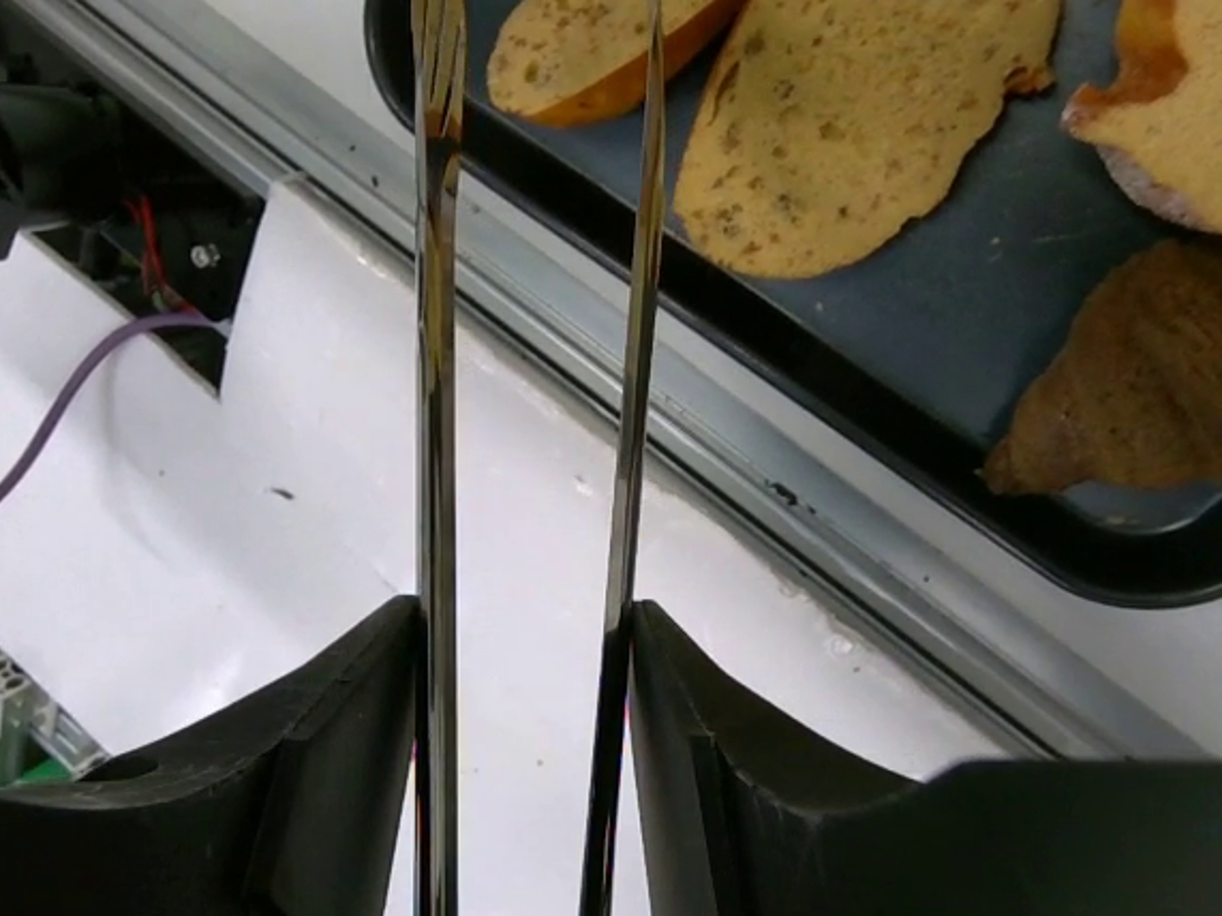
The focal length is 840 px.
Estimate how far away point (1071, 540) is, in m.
0.27
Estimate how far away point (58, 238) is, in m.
0.46
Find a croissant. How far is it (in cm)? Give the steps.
Position in the image: (1124, 407)
Edges: (1102, 281), (1102, 482)
Apparent size = 482 - 281 = 201 px
True size: about 5.5 cm
Depth = focal length * true size / apparent size = 840 * 5.5 / 201 = 23.0 cm
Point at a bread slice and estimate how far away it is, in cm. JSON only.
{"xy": [844, 108], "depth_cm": 23.2}
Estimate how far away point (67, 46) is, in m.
0.39
